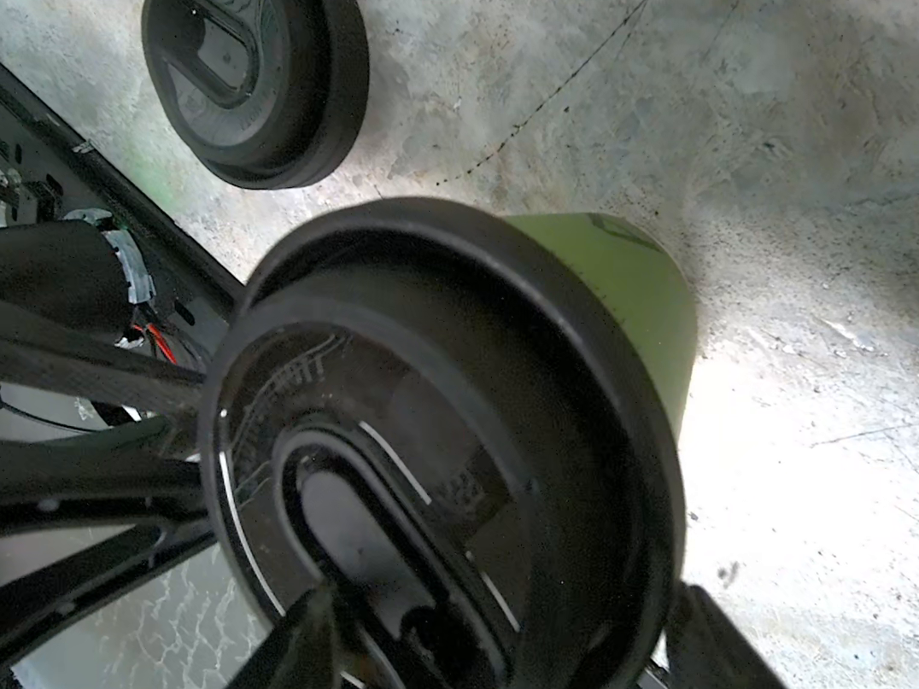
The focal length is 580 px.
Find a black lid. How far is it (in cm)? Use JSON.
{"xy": [251, 22], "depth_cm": 19.8}
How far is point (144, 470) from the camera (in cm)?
10.3
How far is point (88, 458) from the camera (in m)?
0.098
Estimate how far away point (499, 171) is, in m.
0.198
